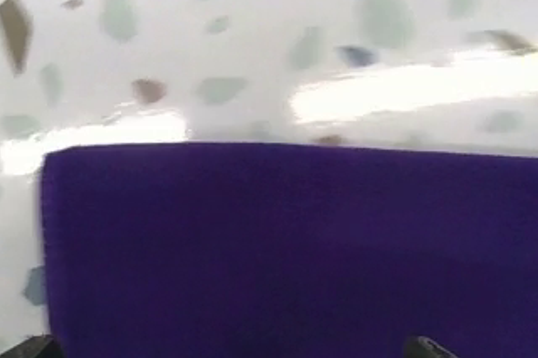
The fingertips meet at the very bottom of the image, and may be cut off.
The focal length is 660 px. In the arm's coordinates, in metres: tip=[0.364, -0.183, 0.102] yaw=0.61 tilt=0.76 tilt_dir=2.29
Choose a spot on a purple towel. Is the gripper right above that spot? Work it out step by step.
Purple towel: at (239, 288)
Going straight down, the gripper lands at: (261, 294)
Error right in the image: about -0.008 m
Error up in the image: about 0.002 m
Image right, in the arm's axes = (cos(yaw), sin(yaw)) = (cos(0.61), sin(0.61)) = (0.820, 0.573)
Image up, in the arm's axes = (-sin(yaw), cos(yaw)) = (-0.573, 0.820)
Move = error right * image right + error up * image up = -0.008 * (0.820, 0.573) + 0.002 * (-0.573, 0.820) = (-0.008, -0.003) m
Goal = tip + move = (0.364, -0.183) + (-0.008, -0.003) = (0.356, -0.186) m
Distance to move = sqrt((-0.008)^2 + (-0.003)^2) = 0.009 m
Lined up (within 0.02 m)? 0.009 < 0.02, so yes
